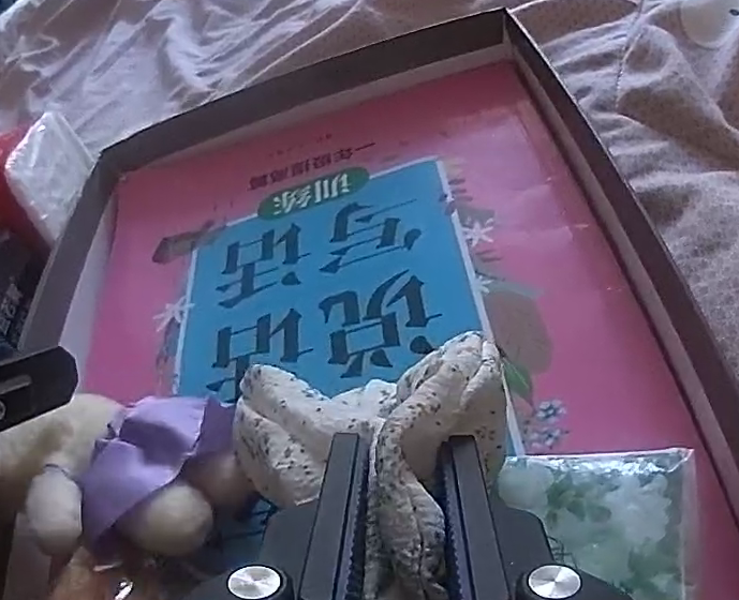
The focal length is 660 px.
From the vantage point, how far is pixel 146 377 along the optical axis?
24.6cm

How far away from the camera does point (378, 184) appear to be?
0.906 ft

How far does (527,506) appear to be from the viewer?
13.6 cm

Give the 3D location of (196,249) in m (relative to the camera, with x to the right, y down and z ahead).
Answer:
(-0.077, -0.022, 0.290)

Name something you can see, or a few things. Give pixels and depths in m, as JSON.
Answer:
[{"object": "plush toy", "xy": [162, 493], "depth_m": 0.152}, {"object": "green floral packet", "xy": [612, 504], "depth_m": 0.128}, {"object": "cream floral cloth", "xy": [398, 407], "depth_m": 0.126}]

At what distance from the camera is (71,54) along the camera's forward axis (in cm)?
60.6

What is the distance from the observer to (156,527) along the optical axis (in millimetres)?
147

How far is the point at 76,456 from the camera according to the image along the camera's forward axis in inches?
6.90

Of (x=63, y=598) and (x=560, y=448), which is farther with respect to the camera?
(x=560, y=448)

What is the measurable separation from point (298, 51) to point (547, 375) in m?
0.256

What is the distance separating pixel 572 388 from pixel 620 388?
1.4cm

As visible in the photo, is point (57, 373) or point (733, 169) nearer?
point (57, 373)

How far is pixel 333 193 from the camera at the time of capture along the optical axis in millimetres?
283

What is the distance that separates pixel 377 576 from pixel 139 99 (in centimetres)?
44.4

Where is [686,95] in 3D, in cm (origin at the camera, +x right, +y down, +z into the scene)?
(12.1, -7.8, 22.5)

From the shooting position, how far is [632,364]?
0.182 meters

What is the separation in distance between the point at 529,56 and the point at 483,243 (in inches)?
4.00

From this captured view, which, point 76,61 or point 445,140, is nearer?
point 445,140
